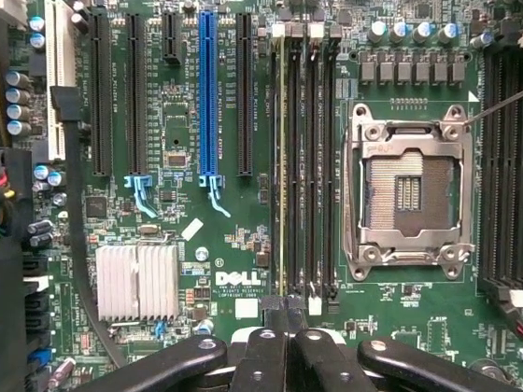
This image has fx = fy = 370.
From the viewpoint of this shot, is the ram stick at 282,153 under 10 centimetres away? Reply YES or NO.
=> NO.
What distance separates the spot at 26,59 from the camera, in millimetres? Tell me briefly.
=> The distance from the camera to the spot at 26,59 is 206 millimetres.
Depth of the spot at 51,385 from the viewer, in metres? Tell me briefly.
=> The spot at 51,385 has a depth from the camera of 0.207 metres.
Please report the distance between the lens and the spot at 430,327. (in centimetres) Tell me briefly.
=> Measured from the camera, the spot at 430,327 is 22.3 centimetres away.
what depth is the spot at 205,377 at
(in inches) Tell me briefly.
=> The spot at 205,377 lies at roughly 3.7 inches from the camera.
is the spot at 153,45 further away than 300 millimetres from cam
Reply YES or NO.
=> NO.
